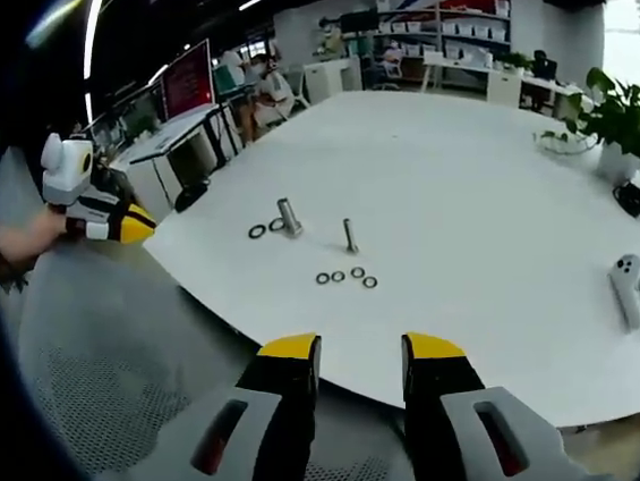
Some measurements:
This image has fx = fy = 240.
Prompt: distance camera the surface at <324, 343>
I need it in centimetres. Answer in JSON.
Response: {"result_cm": 26.2}

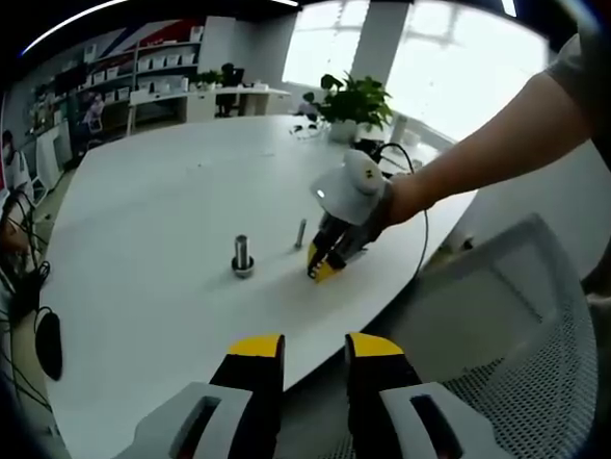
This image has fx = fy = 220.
Prompt: distance camera the surface at <294, 340>
I need it in centimetres. Answer in JSON.
Response: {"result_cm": 26.3}

